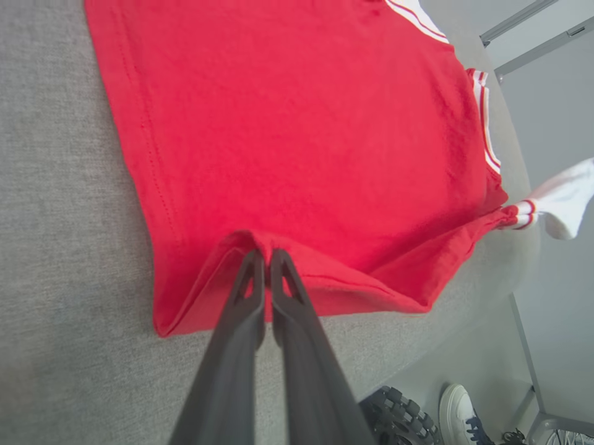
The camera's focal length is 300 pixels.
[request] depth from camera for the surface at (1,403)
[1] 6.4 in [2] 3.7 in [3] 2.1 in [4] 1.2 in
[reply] [2] 3.7 in
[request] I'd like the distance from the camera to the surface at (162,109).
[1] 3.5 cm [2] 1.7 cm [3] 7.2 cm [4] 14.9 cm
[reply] [4] 14.9 cm
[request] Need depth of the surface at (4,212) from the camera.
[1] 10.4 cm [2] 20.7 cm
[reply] [1] 10.4 cm
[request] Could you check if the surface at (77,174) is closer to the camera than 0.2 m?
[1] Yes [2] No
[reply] [1] Yes
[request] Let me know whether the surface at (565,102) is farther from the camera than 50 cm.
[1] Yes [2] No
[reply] [1] Yes
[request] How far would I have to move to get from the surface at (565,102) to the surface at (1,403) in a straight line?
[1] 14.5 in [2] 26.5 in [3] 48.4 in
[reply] [3] 48.4 in
